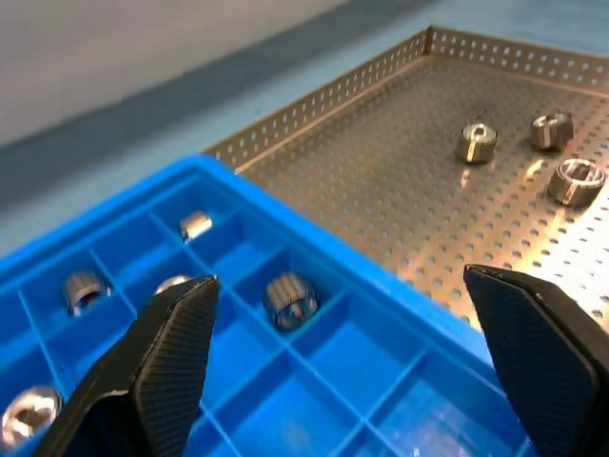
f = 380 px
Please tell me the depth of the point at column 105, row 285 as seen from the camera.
It's 27.2 cm away.

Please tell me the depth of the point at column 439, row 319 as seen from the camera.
It's about 18.7 cm away.

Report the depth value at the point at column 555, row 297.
The point at column 555, row 297 sits about 7.6 cm away.

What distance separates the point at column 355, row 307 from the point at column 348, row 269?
That's roughly 2.9 cm.

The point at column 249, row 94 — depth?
Somewhere near 50.6 cm.

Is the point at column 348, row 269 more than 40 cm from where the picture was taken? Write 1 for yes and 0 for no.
0

